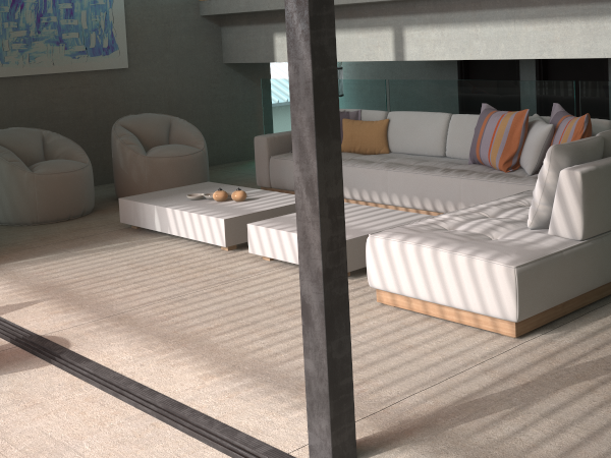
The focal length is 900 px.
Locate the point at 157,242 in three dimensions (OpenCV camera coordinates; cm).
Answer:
(-112, 10, 689)

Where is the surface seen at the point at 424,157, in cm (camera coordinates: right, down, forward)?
(103, -62, 776)

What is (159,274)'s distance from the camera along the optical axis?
5992 mm

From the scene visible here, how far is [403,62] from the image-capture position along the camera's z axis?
34.9 ft

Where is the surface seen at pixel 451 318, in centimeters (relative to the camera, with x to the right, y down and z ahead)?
(75, 45, 470)

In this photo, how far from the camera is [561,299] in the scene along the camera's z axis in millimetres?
4582

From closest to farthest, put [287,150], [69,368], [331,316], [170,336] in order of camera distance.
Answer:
[331,316]
[69,368]
[170,336]
[287,150]

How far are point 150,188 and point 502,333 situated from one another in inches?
186

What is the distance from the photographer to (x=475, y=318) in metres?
4.59

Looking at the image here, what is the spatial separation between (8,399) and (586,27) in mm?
5074

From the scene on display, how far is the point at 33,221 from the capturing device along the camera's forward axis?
7764 millimetres

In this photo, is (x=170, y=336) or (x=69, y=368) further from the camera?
(x=170, y=336)

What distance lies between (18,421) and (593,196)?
9.69ft

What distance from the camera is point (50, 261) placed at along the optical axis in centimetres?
652

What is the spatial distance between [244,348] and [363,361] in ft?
2.04

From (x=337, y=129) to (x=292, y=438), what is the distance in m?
1.22

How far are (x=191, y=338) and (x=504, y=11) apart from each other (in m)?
4.30

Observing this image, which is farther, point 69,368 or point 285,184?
point 285,184

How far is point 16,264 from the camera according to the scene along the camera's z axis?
21.3 feet

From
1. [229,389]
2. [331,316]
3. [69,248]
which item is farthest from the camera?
[69,248]

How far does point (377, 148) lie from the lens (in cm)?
810

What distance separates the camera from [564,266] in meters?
4.56

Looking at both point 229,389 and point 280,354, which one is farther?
point 280,354
